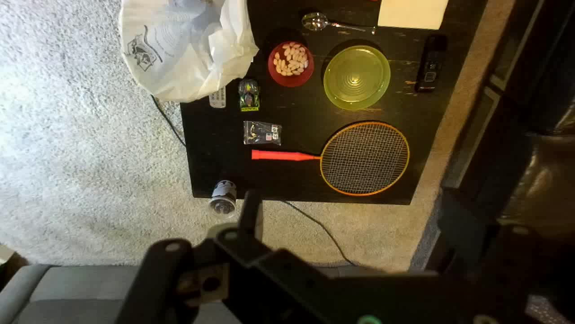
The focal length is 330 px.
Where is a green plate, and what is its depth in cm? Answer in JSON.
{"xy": [357, 77], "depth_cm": 92.7}
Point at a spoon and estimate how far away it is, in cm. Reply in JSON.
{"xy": [316, 21], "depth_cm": 84.0}
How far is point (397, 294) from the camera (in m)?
0.090
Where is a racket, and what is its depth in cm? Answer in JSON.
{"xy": [365, 159], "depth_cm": 109.1}
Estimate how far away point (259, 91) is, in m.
0.949
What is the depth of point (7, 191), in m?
1.287
